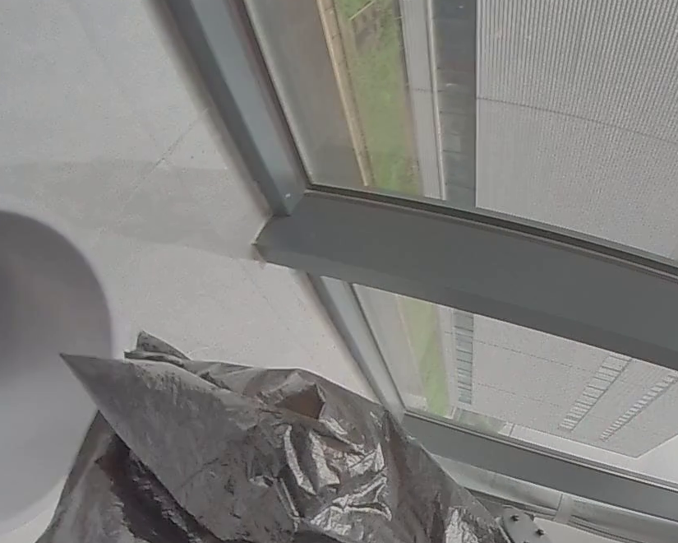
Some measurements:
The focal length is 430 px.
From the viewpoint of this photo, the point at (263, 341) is 94.7 centimeters away.
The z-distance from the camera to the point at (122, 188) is 58.5 centimeters.
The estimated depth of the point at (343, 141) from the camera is 76.9 centimeters.
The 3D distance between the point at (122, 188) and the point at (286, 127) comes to 31.6 centimeters.
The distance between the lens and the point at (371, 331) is 137.4 centimeters.
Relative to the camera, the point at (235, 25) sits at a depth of 62.5 centimeters.
